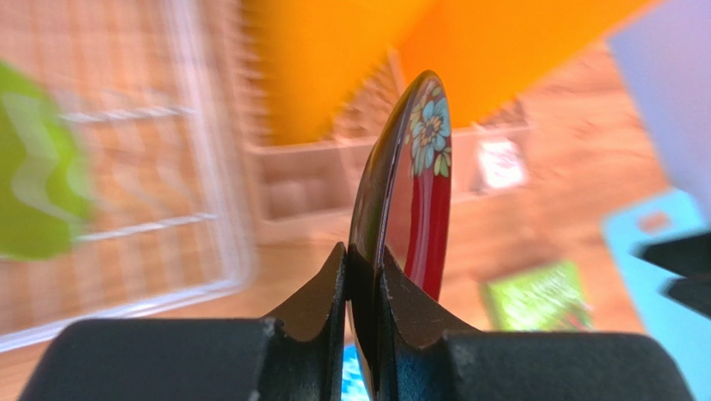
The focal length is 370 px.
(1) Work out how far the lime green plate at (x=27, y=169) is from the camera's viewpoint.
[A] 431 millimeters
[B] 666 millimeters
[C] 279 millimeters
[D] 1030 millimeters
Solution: [C]
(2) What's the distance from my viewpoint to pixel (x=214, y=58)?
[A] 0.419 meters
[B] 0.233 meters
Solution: [A]
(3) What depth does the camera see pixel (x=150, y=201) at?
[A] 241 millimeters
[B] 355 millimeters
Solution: [B]
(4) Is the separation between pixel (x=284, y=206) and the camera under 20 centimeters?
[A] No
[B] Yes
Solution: [A]
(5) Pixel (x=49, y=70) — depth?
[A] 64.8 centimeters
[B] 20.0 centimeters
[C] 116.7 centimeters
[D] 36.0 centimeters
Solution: [D]
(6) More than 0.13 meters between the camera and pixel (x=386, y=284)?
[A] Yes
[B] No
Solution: [B]
